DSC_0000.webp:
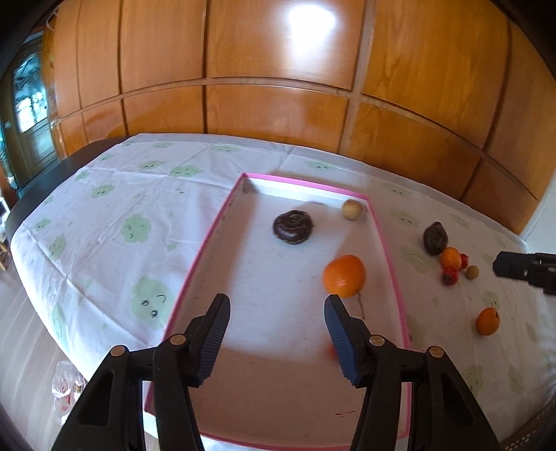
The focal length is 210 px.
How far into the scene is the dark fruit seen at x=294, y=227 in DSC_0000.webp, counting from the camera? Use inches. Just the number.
8.9
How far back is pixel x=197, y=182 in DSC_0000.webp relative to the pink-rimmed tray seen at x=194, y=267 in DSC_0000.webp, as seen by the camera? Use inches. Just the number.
5.9
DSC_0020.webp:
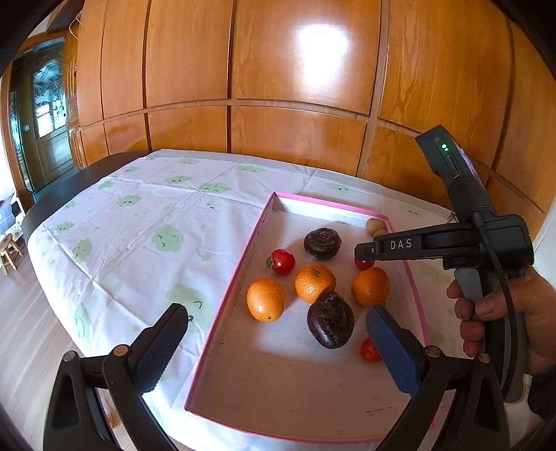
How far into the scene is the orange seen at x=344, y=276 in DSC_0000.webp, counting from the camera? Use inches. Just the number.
6.9
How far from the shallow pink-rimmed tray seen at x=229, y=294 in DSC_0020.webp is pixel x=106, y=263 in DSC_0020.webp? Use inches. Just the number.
7.7
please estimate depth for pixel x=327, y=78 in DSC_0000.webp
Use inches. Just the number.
14.1
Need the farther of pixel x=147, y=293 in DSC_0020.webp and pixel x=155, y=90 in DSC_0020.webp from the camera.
pixel x=155, y=90 in DSC_0020.webp
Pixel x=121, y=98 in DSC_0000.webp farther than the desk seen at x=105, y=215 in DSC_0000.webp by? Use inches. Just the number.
8.8
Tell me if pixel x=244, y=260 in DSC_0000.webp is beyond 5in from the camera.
yes
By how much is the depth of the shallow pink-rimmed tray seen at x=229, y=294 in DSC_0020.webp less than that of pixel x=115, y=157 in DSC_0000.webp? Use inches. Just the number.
9.6
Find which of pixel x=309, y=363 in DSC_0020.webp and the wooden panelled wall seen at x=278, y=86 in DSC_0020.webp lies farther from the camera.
wooden panelled wall seen at x=278, y=86 in DSC_0020.webp
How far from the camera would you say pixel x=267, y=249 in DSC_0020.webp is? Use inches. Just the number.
10.2
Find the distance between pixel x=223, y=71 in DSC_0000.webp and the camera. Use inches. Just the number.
15.6
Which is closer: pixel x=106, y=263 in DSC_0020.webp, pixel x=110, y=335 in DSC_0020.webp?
pixel x=110, y=335 in DSC_0020.webp
